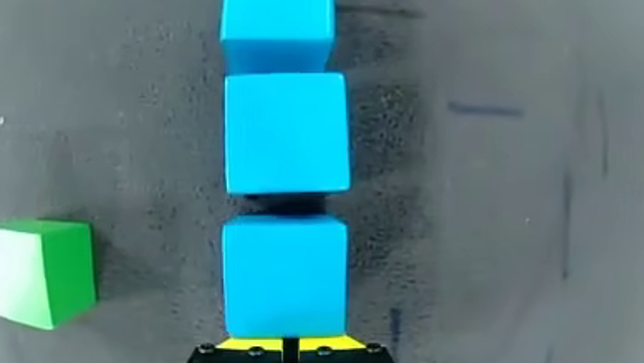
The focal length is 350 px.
**Question:** How far should the jaws open to grab the small light-blue cube at (x=283, y=120)? [centimetres] Use a full sentence.
**Answer:** The true width of the small light-blue cube at (x=283, y=120) is 2.9 cm.

**Question:** what is distance between the small light-blue cube at (x=283, y=120) and the blue cube at (x=283, y=264)
[centimetres] Use a full sentence.
**Answer:** The small light-blue cube at (x=283, y=120) and the blue cube at (x=283, y=264) sit about 3.5 cm from each other.

**Question:** Depth of the green cube at (x=37, y=264) from the viewer? [centimetres] Use a full sentence.
**Answer:** Relative to the camera, the green cube at (x=37, y=264) sits at a depth of 7.7 cm.

